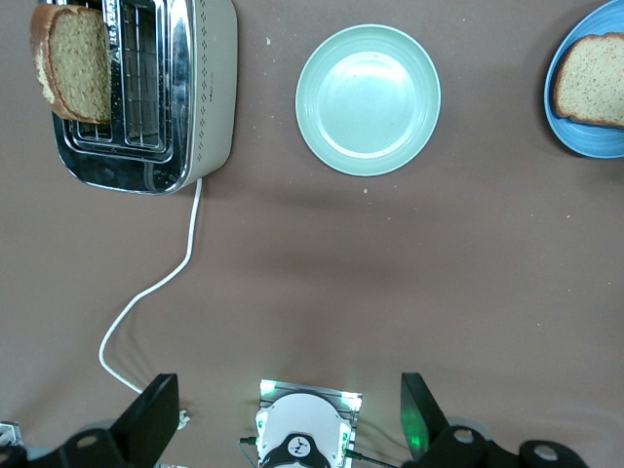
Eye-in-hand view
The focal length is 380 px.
To push the toaster located at (166,138) toward the gripper, which side of it should your hand go on, left or right, as seen from the camera?
left

Of the two ends of the x-interval covering the toaster located at (166,138) and the slice located at (68,34), which, right or left, is set by the slice located at (68,34)?
left

Would cropping away the left half of this picture keep the slice located at (68,34) in view?
no

When a scanner sweeps this picture from top to bottom, does it reach the toaster located at (166,138) earlier than the slice located at (68,34)?
no

